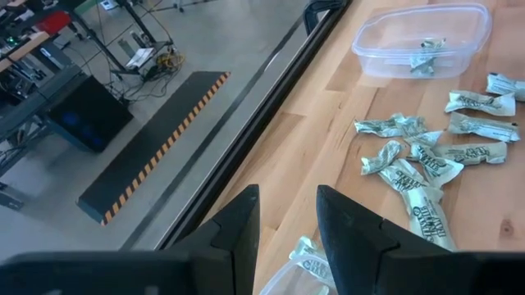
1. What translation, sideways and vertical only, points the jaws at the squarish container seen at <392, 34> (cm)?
18.4 cm to the right / 8.5 cm up.
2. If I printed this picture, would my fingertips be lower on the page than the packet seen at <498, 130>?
Yes.
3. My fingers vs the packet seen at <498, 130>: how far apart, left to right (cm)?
20.9 cm to the right.
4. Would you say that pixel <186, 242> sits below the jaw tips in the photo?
Yes.
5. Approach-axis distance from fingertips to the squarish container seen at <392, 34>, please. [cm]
Approximately 34.4 cm.
